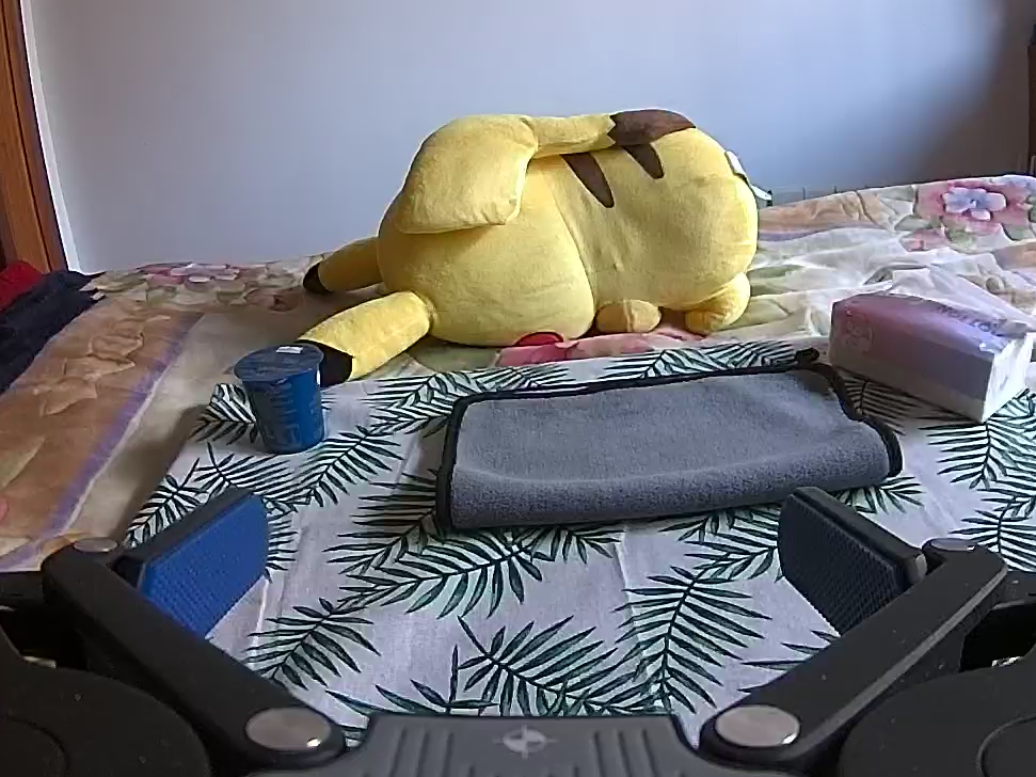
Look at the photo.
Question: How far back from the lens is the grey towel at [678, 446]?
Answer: 51.6 centimeters

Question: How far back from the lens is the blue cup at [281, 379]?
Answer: 54.3 centimeters

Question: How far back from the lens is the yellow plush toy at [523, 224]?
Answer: 73.9 centimeters

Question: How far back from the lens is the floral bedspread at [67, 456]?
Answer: 56.2 centimeters

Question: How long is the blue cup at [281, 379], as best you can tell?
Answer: 7.9 centimeters

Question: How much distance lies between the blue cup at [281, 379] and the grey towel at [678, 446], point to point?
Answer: 27.8 centimeters

